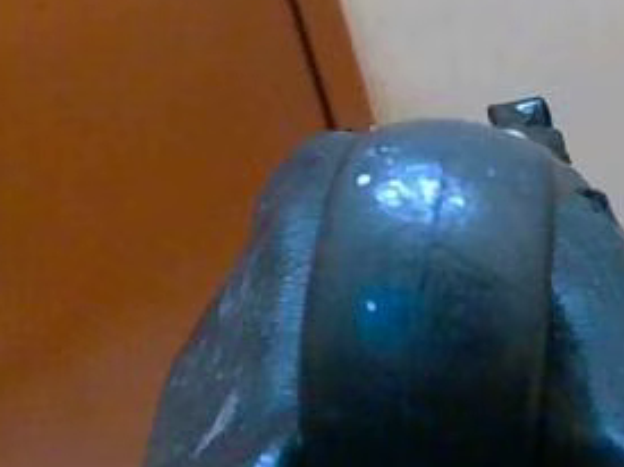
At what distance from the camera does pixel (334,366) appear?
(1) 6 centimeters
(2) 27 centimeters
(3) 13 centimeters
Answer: 1
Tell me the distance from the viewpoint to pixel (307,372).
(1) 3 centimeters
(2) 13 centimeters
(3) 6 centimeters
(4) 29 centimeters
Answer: 3
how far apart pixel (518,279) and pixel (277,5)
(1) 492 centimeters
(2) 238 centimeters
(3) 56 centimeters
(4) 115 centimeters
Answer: 3
